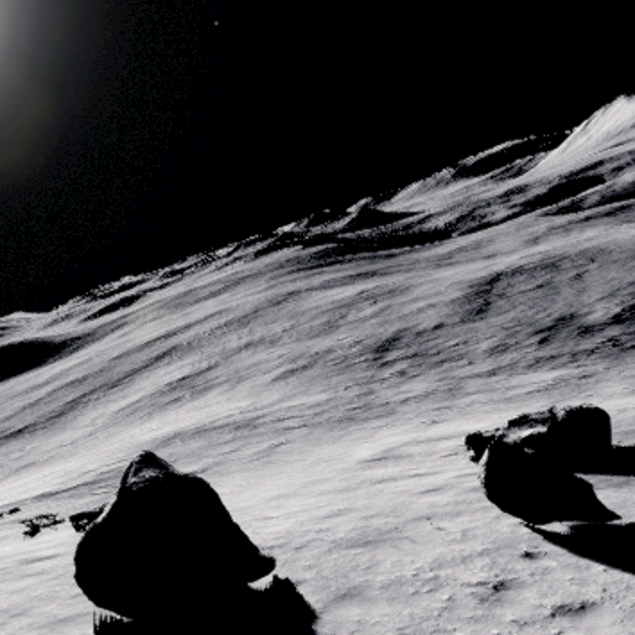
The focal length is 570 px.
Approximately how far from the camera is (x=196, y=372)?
6049 cm

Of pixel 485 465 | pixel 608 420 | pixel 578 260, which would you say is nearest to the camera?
pixel 485 465

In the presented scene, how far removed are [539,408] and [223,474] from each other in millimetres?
13315

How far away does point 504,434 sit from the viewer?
16971 mm

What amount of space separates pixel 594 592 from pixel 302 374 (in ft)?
120

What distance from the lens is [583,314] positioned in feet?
136

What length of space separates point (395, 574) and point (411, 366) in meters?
30.4

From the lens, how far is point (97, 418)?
55.6 metres

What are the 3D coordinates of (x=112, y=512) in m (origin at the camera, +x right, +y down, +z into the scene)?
(-3.24, 3.11, 8.33)

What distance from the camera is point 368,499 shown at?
14.7 meters

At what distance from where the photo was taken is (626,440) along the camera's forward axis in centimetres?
1807

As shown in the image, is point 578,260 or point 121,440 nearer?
point 121,440

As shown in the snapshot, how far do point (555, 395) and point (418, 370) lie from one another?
11092 mm

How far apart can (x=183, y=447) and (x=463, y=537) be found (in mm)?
20237

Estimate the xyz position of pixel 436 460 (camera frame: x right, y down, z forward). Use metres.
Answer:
(3.68, 4.72, 18.76)

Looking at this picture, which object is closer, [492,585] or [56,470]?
[492,585]

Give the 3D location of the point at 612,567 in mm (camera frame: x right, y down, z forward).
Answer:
(4200, 3718, 8733)

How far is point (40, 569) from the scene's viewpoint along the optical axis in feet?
38.6

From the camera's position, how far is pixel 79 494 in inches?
915

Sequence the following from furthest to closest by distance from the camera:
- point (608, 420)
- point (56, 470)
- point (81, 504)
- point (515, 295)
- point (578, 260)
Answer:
point (578, 260) > point (515, 295) > point (56, 470) > point (81, 504) > point (608, 420)

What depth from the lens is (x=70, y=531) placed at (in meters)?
15.9

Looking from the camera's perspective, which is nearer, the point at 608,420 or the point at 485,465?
the point at 485,465

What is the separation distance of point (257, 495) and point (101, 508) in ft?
19.8
